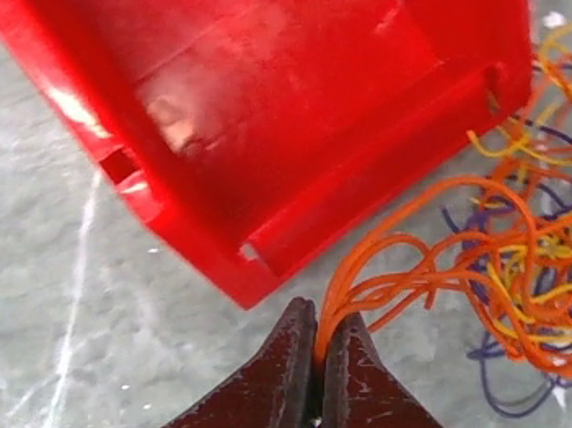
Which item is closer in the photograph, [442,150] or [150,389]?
[442,150]

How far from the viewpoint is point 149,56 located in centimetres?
24.9

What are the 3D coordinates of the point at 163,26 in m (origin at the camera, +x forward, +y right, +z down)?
(0.248, -0.041, -0.064)

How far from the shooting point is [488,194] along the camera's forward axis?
0.258 meters

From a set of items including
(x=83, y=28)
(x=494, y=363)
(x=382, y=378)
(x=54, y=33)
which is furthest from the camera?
(x=494, y=363)

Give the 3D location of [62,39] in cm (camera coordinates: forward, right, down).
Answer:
(18.2, -5.5, -4.3)

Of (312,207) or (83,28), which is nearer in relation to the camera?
(312,207)

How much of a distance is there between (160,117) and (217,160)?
2.4 cm

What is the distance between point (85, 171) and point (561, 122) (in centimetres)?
17.5

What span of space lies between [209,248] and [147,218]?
0.075 feet

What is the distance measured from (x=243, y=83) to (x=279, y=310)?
0.082 meters

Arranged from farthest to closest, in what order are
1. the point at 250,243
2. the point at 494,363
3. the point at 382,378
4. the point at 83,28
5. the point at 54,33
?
the point at 494,363, the point at 83,28, the point at 250,243, the point at 54,33, the point at 382,378

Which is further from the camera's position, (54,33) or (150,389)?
(150,389)

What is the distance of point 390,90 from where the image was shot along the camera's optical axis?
25.5 cm

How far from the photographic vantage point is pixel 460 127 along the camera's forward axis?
0.728 feet

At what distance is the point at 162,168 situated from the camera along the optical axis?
0.193 metres

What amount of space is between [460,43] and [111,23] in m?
0.118

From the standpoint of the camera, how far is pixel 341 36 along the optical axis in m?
0.252

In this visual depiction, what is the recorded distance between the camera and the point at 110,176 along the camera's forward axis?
0.175 metres

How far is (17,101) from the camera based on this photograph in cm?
24.8

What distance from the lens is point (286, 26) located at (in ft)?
0.824

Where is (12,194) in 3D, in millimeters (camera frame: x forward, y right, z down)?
(250, -92, -7)

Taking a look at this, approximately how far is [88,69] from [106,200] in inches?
2.81
